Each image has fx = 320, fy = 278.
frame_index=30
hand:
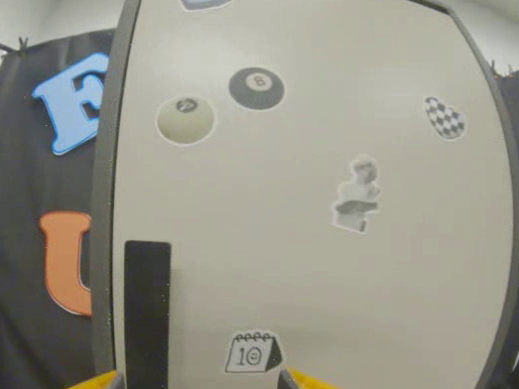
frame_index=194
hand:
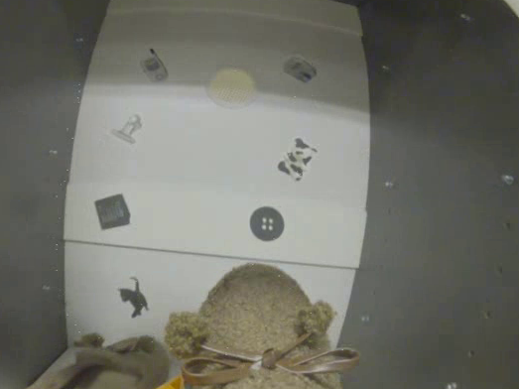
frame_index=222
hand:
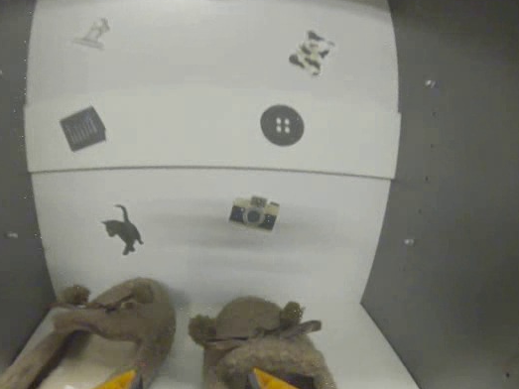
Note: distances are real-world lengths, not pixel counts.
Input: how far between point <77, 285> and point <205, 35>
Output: Roughly 31.7 cm in a straight line.
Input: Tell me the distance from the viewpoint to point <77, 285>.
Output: It's about 29.0 cm away.
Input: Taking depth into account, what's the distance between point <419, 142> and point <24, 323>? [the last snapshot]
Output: Around 41.5 cm, point to point.
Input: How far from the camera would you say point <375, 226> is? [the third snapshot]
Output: Close to 33.1 cm.
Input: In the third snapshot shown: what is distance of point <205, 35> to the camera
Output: The camera is 26.9 cm from point <205, 35>.
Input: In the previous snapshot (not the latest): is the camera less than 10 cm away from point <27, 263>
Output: nope
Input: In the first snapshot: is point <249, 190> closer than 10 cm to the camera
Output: nope
